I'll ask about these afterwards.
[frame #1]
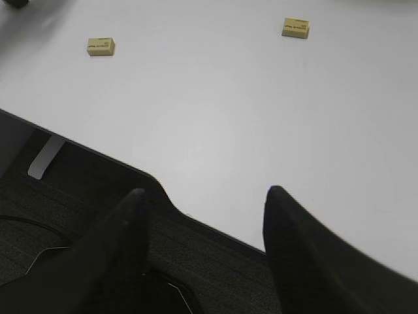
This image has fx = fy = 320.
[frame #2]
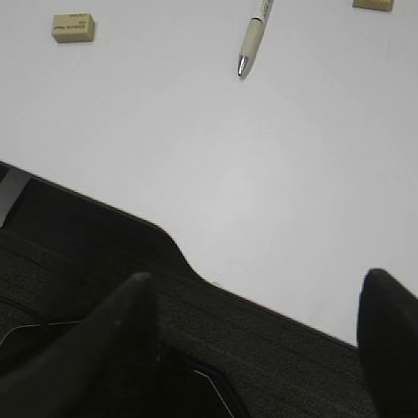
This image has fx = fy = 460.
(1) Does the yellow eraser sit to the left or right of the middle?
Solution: left
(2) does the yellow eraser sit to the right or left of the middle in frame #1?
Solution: right
